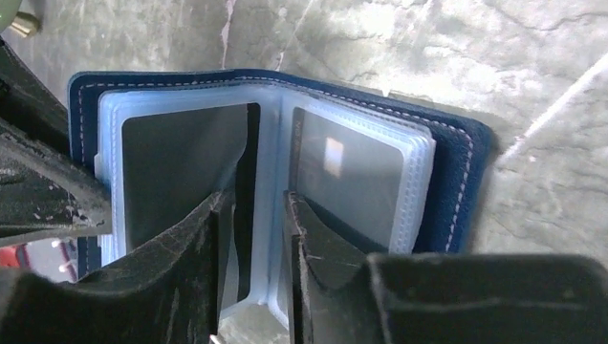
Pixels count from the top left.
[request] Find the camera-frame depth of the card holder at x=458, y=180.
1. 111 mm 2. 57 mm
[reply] 1
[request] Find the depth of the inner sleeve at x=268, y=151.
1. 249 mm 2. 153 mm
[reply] 2
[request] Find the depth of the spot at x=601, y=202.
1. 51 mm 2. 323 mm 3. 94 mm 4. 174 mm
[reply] 3
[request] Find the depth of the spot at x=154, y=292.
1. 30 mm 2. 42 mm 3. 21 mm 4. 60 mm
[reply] 4
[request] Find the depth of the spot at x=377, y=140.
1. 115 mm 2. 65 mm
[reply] 1
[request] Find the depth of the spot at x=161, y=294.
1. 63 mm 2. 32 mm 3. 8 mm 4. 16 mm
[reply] 1
